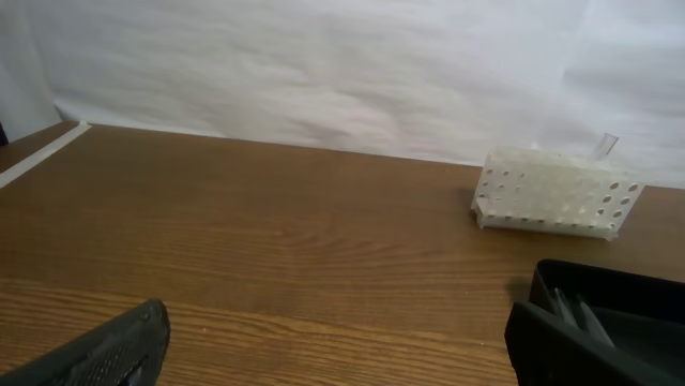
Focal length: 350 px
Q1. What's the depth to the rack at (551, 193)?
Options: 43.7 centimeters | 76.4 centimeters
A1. 43.7 centimeters

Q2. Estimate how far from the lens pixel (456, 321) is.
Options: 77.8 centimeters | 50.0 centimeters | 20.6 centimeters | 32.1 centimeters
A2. 32.1 centimeters

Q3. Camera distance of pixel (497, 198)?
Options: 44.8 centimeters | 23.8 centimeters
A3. 44.8 centimeters

